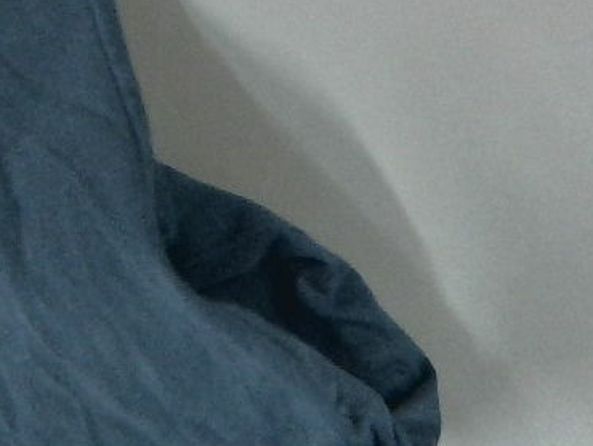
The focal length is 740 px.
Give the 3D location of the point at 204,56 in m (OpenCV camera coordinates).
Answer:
(-0.026, -0.046, 0.207)

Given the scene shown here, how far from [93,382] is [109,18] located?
0.306 feet

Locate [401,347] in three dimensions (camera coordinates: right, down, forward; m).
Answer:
(0.025, 0.029, 0.172)

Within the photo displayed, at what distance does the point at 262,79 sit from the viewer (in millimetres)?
202

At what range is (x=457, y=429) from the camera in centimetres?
18.5

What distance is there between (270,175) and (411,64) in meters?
0.05

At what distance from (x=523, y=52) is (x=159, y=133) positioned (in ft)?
0.33

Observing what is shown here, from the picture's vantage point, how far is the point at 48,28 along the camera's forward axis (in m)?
0.19

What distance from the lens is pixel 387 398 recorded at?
6.70 inches

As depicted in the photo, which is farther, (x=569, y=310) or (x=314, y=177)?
(x=314, y=177)

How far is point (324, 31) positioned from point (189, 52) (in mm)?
39

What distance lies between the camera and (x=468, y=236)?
0.18 meters

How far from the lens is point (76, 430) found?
0.19 m

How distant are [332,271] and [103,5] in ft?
0.30

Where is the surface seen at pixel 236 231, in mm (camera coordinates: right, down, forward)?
(-15, 2, 182)

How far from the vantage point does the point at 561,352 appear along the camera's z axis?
175mm

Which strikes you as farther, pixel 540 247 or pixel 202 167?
pixel 202 167

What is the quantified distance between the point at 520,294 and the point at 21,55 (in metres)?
0.14

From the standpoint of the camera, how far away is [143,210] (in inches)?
7.07

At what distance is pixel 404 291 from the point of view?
18.7 cm
